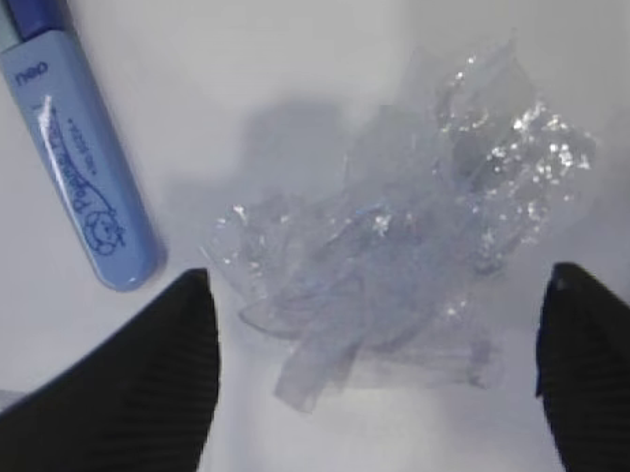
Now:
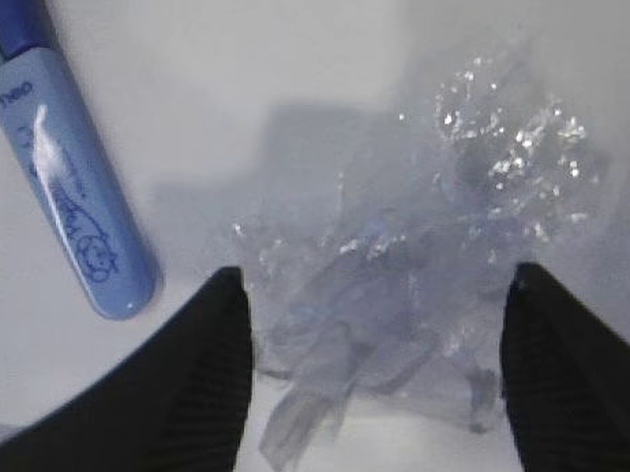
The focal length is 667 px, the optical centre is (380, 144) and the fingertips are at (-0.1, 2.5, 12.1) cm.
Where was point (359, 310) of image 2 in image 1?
[364, 276]
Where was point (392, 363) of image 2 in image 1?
[395, 325]
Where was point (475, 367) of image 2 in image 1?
[473, 331]
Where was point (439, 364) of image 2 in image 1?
[439, 327]
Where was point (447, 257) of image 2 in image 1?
[446, 233]
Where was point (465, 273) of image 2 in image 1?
[463, 248]
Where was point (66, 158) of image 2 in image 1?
[77, 137]
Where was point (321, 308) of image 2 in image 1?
[327, 275]
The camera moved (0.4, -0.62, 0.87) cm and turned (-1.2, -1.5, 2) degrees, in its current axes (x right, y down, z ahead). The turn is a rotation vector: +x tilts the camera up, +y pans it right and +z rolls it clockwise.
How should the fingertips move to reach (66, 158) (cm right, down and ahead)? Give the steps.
Match in image 1: (77, 137)
Lens distortion: small
Without the rotation = (77, 137) rotated by (1.2, 1.5, -2) degrees = (97, 133)
Shift in x = 97 − 66 = 31 px
Pixels from centre = 97 − 380 = -283 px
Depth = (focal length × move right − pixels from centre × move ahead) ÷ shift = (667 × 0.4 − (-283) × 0.87) ÷ 31 = (266.8 − (-246.21)) ÷ 31 = 513.01 ÷ 31 = 16.5 cm
Right of the camera = (x − centre x) × depth ÷ focal length = (66 − 380) × 16.5 ÷ 667 = -7.8 cm
Down from the camera = (y − centre y) × depth ÷ focal length = (158 − 144) × 16.5 ÷ 667 = 0.3 cm
Offset = (right, down, depth) − fingertips = (-7.8, 0.3, 16.5) − (-0.1, 2.5, 12.1) = (-7.7, -2.2, 4.4) cm
Would the fingertips close on that exact spot? no
